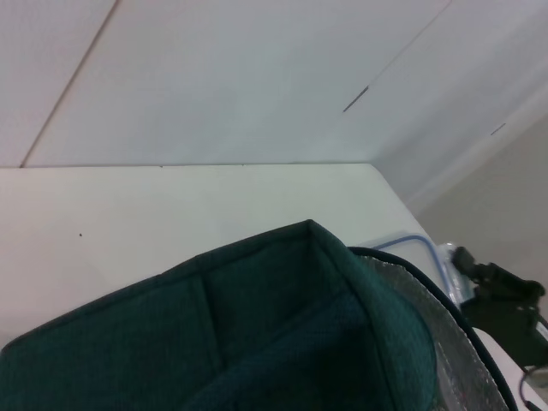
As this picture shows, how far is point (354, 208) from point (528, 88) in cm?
52.1

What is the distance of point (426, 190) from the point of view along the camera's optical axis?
133.9 centimetres

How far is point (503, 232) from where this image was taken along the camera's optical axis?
1.41m

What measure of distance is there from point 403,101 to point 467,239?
86.0 centimetres

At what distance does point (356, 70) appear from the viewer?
22.59 inches

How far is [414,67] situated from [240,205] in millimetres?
285

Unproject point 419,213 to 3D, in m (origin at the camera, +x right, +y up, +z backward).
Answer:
(0.439, -0.017, -1.518)

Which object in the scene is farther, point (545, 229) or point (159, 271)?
point (545, 229)

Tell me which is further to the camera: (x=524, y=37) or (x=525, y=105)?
(x=525, y=105)

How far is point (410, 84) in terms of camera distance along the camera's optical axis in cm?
69.2

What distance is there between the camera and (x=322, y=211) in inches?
27.01

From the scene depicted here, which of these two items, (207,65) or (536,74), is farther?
(536,74)

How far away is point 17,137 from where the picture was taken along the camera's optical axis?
0.38 metres

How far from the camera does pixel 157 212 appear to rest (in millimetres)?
476

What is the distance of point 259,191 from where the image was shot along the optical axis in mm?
615

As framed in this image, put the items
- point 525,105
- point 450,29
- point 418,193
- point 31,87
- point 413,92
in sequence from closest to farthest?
1. point 31,87
2. point 450,29
3. point 413,92
4. point 525,105
5. point 418,193

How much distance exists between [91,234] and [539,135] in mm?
1268

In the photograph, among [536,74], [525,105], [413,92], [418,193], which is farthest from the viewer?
[418,193]

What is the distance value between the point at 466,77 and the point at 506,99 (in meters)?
0.28

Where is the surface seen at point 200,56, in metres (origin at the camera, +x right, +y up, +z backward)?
(-0.053, 0.119, -0.412)

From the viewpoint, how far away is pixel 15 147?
0.39 metres

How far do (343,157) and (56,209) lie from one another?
1.617ft

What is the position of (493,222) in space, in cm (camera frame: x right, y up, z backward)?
(61.0, -3.9, -142.5)
